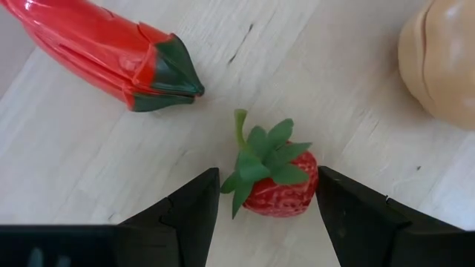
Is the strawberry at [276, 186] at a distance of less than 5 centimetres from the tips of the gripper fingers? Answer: yes
